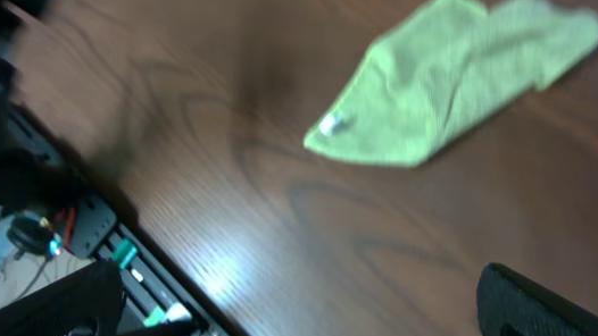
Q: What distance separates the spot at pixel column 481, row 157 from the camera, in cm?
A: Close to 40.4 centimeters.
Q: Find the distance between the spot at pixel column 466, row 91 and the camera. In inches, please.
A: 15.3 inches.
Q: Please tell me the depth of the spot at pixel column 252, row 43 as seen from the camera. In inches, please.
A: About 19.9 inches from the camera.
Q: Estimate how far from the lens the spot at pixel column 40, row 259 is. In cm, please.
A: 47.8 centimeters or so.
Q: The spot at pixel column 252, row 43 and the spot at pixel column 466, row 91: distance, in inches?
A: That's roughly 11.2 inches.
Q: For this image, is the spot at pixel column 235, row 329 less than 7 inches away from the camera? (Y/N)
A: N.
